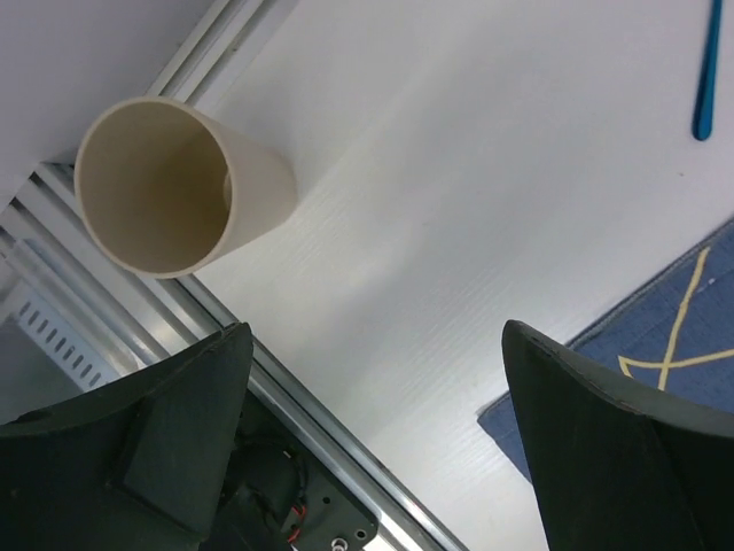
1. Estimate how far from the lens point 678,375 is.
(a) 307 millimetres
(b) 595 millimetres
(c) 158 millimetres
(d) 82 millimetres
a
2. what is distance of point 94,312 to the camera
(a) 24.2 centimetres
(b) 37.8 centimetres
b
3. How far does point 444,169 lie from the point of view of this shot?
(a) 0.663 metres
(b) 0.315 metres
b
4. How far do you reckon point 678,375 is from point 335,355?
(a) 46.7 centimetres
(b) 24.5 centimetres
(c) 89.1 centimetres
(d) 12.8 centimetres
b
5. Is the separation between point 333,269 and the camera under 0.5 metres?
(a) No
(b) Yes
b
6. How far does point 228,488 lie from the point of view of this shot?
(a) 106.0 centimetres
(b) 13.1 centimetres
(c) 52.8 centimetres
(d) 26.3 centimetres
d
